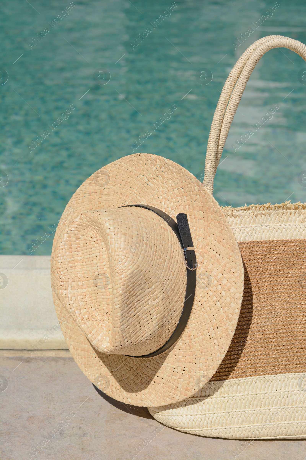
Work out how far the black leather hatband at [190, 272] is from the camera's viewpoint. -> ~85.3cm
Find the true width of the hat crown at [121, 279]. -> ~16.9cm
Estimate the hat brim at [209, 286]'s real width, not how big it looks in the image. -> ~34.3cm
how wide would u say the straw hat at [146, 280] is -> ~34.0cm
